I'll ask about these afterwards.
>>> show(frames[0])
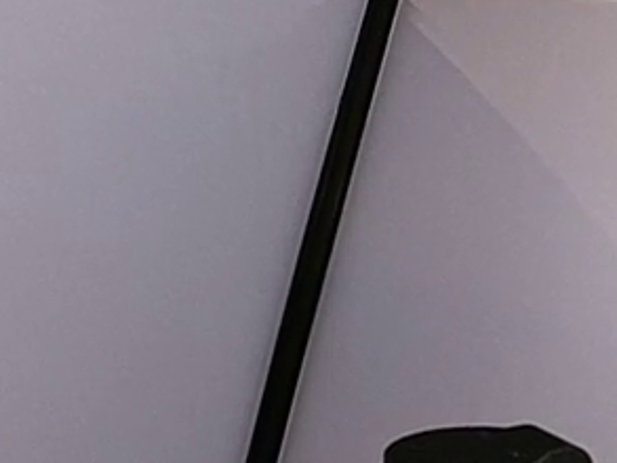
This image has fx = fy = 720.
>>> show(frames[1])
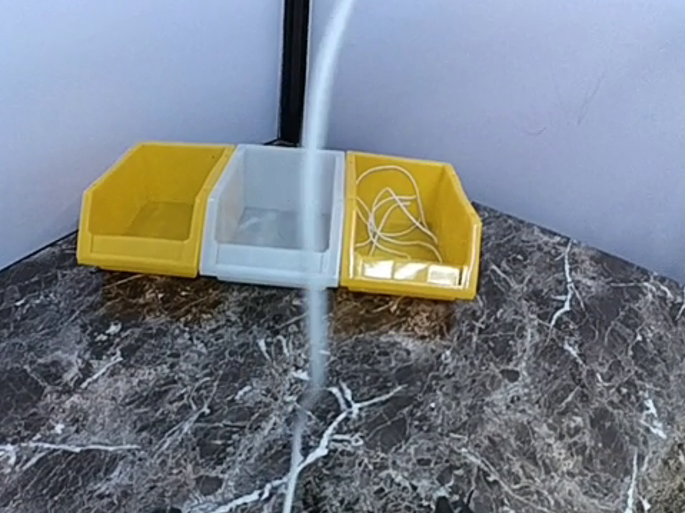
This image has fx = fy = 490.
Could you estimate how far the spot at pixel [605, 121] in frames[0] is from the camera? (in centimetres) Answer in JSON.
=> {"result_cm": 76.3}
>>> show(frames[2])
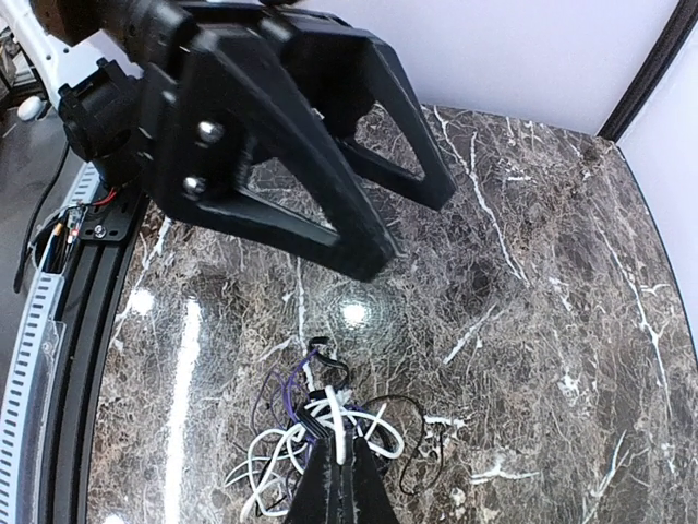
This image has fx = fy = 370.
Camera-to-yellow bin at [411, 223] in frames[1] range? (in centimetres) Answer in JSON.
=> {"result_cm": 55.2}
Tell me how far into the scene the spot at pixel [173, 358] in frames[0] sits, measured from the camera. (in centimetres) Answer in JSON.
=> {"result_cm": 79.1}
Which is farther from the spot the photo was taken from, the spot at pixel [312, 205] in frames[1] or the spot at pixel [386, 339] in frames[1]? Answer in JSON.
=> {"result": "spot at pixel [312, 205] in frames[1]"}
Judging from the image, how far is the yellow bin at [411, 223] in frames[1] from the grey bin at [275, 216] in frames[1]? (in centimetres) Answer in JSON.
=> {"result_cm": 15.4}
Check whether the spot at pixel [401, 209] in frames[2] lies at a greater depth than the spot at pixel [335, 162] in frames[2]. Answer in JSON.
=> {"result": true}
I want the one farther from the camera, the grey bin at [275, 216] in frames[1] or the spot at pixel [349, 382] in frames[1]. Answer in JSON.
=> {"result": "grey bin at [275, 216] in frames[1]"}
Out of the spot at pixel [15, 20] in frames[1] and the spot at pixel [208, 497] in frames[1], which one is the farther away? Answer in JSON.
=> {"result": "spot at pixel [15, 20] in frames[1]"}
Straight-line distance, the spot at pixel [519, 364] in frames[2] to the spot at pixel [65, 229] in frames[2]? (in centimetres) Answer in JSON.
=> {"result_cm": 51.6}
